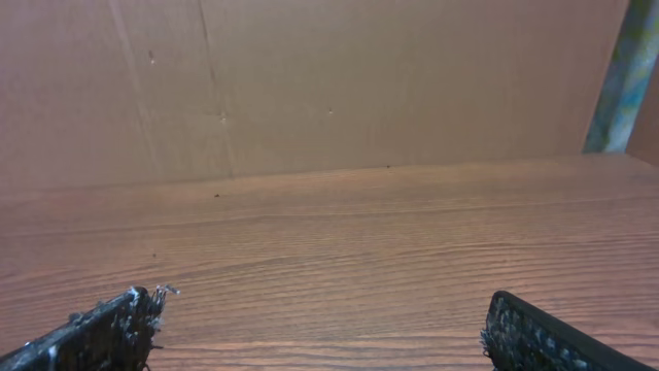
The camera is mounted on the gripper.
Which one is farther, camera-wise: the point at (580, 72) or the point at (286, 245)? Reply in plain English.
The more distant is the point at (580, 72).
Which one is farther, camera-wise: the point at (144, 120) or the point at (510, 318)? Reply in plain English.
The more distant is the point at (144, 120).
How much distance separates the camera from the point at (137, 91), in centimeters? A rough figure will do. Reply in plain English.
About 58 cm from the camera.
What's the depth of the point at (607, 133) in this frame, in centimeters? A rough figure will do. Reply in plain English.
Roughly 62 cm.
